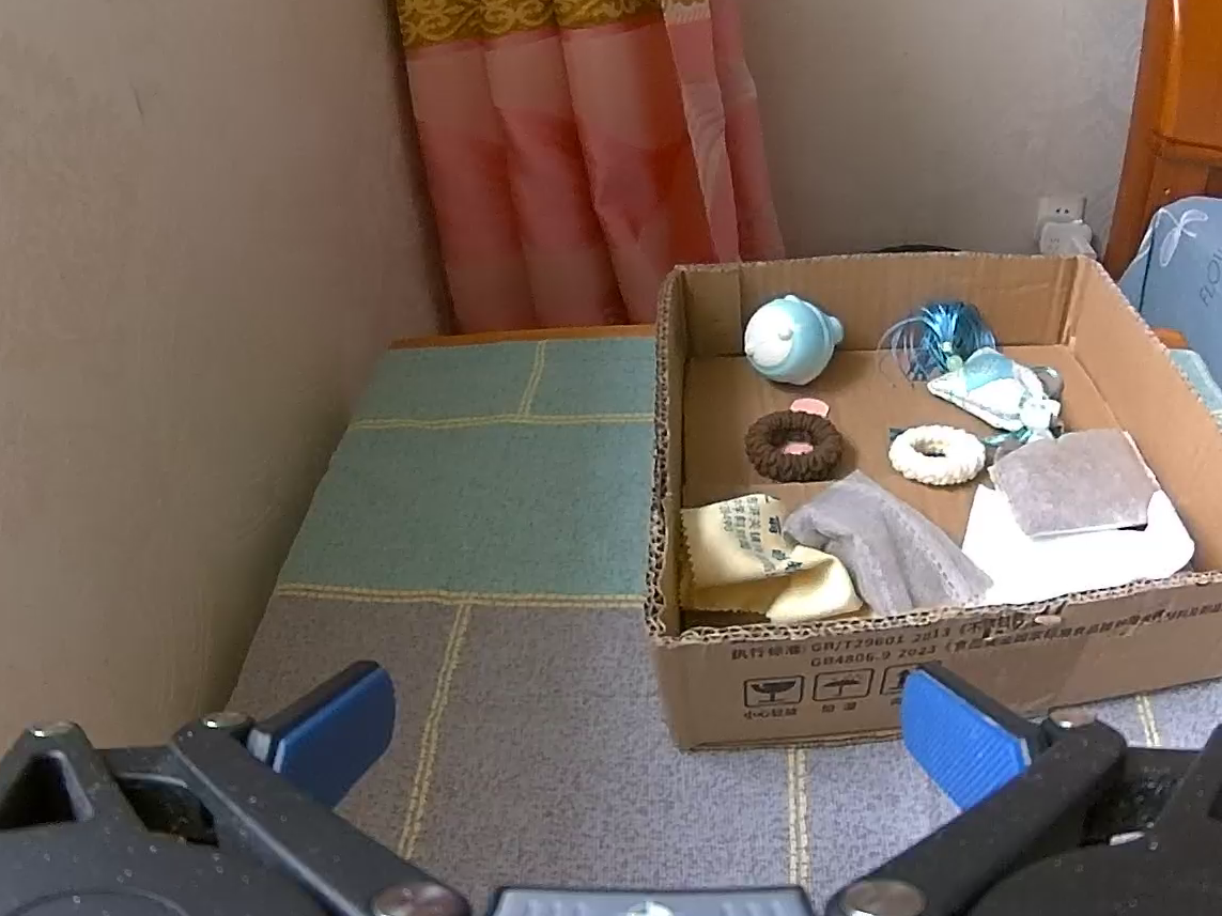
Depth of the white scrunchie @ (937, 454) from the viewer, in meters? Maybe 0.379 meters.
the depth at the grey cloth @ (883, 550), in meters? The camera is 0.307 meters from the grey cloth @ (883, 550).
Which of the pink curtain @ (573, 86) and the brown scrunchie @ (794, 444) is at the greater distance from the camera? The pink curtain is the farther one.
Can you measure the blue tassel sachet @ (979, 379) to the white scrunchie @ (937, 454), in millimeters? Roughly 54 millimeters.
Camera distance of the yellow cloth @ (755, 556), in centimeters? That's 31.0 centimeters.
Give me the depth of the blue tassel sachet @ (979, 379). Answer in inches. Maybe 15.6 inches.
